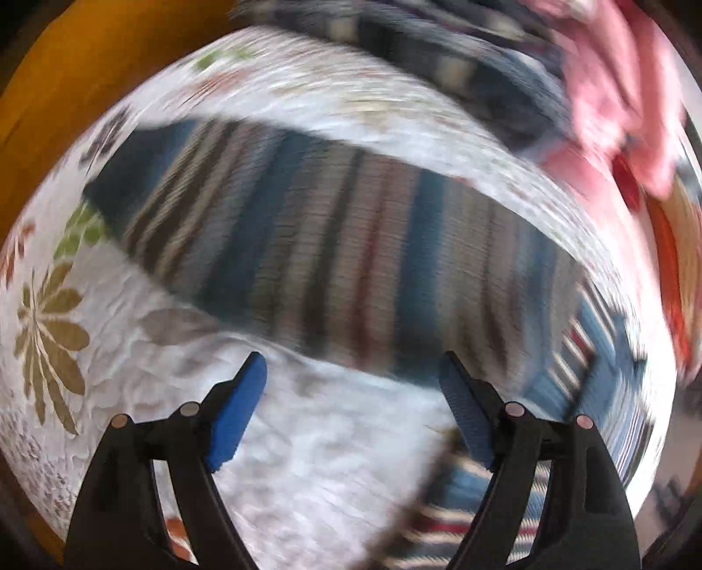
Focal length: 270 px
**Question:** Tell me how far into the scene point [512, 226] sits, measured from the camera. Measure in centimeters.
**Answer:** 20

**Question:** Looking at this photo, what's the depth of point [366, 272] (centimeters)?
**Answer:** 16

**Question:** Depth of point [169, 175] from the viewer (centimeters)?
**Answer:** 15

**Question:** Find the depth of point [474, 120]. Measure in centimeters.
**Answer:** 22

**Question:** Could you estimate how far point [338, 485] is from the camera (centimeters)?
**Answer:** 13

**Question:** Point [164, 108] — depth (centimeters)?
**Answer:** 16

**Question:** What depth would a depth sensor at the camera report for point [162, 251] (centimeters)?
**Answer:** 14

